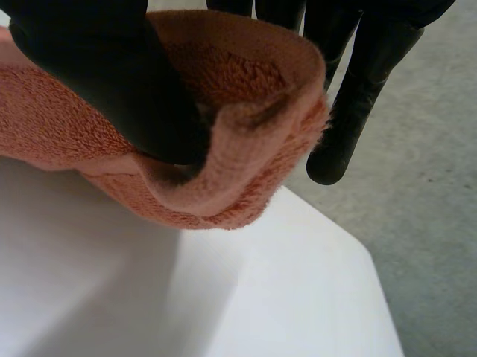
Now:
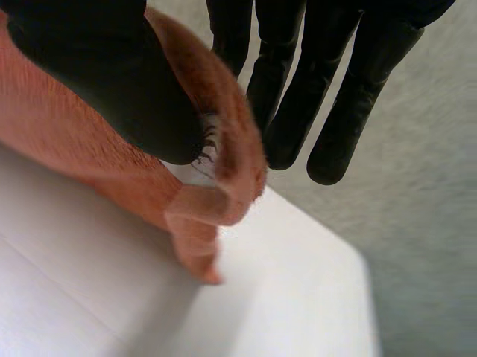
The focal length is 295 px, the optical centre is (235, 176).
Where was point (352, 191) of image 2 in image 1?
[358, 182]
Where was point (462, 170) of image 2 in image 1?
[470, 161]
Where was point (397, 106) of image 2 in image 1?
[408, 94]
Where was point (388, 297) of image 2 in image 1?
[389, 290]
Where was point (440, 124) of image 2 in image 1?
[450, 113]
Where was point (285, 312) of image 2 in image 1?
[310, 307]
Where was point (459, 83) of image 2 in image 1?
[472, 71]
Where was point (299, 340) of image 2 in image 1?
[330, 337]
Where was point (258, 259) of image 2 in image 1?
[274, 250]
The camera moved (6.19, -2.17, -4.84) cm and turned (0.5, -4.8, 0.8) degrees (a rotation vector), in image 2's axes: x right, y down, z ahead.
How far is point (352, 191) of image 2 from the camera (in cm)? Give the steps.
Match in image 1: (358, 182)
Lens distortion: small
Corrected for the turn = (358, 182) rotated by (-0.5, 4.8, -0.8) degrees = (388, 183)
Disparity in x = 388 − 352 = 36 px
Pixels from centre = 388 − 235 = 153 px
Depth = (focal length × move right − pixels from centre × move ahead) / disparity = (295 × 6.19 − 153 × (-4.84)) / 36 = (1826.05 − (-740.52)) / 36 = 2566.57 / 36 = 71.3 cm
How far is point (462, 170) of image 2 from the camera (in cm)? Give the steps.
Match in image 1: (470, 161)
Lens distortion: small
Corrected for the turn = (470, 161) rotated by (-0.5, 4.8, -0.8) degrees = (513, 159)
Disparity in x = 513 − 462 = 51 px
Pixels from centre = 513 − 235 = 278 px
Depth = (focal length × move right − pixels from centre × move ahead) / disparity = (295 × 6.19 − 278 × (-4.84)) / 51 = (1826.05 − (-1345.52)) / 51 = 3171.57 / 51 = 62.2 cm
